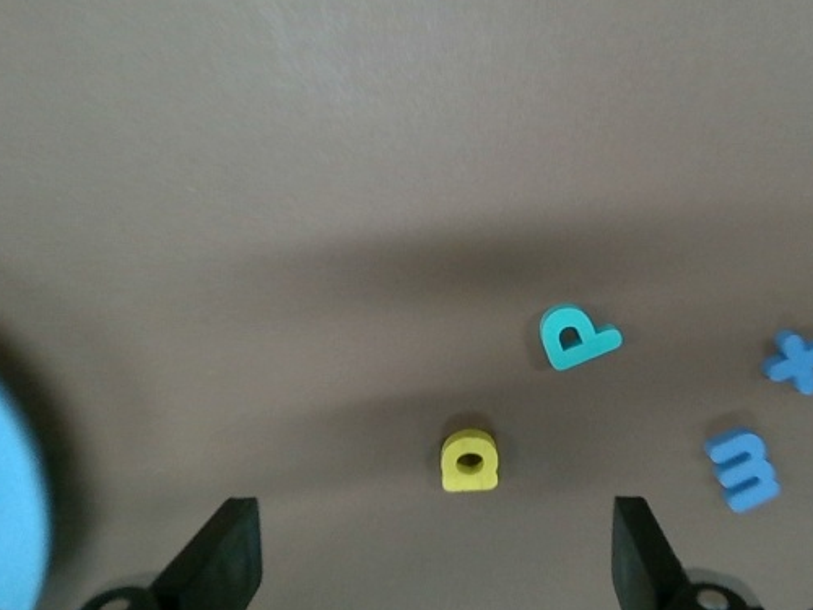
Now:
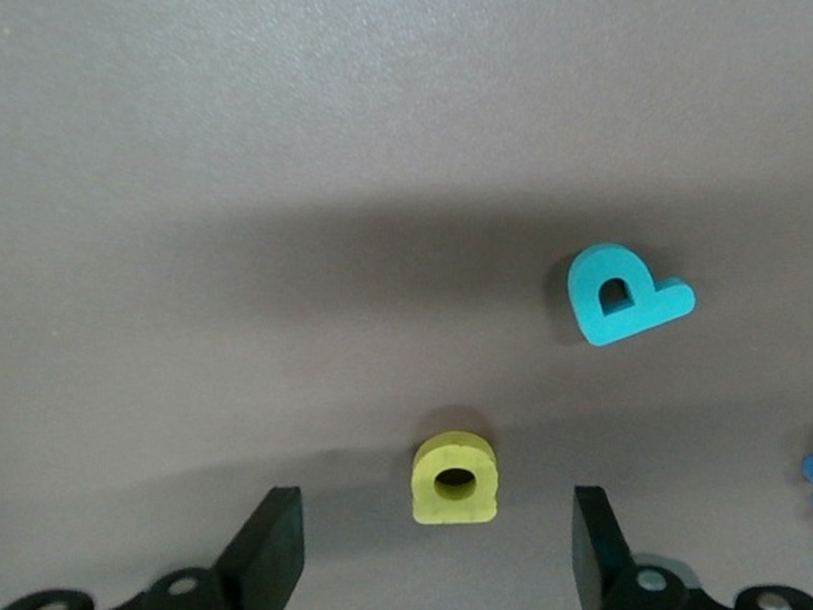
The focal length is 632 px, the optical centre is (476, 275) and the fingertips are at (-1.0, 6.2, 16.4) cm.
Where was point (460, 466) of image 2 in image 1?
[473, 451]
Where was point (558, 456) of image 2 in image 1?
[538, 443]
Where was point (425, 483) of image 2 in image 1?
[449, 464]
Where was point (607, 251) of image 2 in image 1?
[564, 309]
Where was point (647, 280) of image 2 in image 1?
[590, 327]
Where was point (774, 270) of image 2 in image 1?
[674, 316]
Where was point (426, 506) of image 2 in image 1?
[451, 479]
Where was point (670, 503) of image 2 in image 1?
[615, 475]
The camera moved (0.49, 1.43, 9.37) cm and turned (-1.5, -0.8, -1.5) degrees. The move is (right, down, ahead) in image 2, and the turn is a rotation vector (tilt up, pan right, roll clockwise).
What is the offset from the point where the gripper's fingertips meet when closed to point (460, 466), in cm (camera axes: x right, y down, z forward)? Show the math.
Match in image 1: (473, 451)
Lens distortion: small
Corrected for the turn = (473, 451) rotated by (1.5, 0.8, 1.5) degrees = (477, 433)
Parallax in y = 433 - 466 = -33 px
Pixels from centre = 433 - 275 = 158 px
Depth = (focal length · move down - pixels from centre · move ahead) / parallax = (632 · 1.43 - 158 · 9.37) / (-33) = (903.76 - 1480.46) / (-33) = -576.7 / (-33) = 17.5 cm
Right of the camera = (x - centre x) · depth / focal length = (460 - 476) · 17.5 / 632 = -0.4 cm
Down from the camera = (y - centre y) · depth / focal length = (466 - 275) · 17.5 / 632 = 5.3 cm
Offset = (right, down, depth) - fingertips = (-0.4, 5.3, 17.5) - (-1.0, 6.2, 16.4) = (0.6, -0.9, 1.1) cm
Between the fingers? maybe
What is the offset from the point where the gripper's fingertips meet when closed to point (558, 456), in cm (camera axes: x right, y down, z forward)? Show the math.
Match in image 1: (538, 443)
Lens distortion: small
Corrected for the turn = (538, 443) rotated by (1.5, 0.8, 1.5) degrees = (542, 427)
Parallax in y = 427 - 456 = -29 px
Pixels from centre = 427 - 275 = 152 px
Depth = (focal length · move down - pixels from centre · move ahead) / parallax = (632 · 1.43 - 152 · 9.37) / (-29) = (903.76 - 1424.24) / (-29) = -520.48 / (-29) = 17.9 cm
Right of the camera = (x - centre x) · depth / focal length = (558 - 476) · 17.9 / 632 = 2.3 cm
Down from the camera = (y - centre y) · depth / focal length = (456 - 275) · 17.9 / 632 = 5.1 cm
Offset = (right, down, depth) - fingertips = (2.3, 5.1, 17.9) - (-1.0, 6.2, 16.4) = (3.3, -1.1, 1.5) cm
Between the fingers? maybe
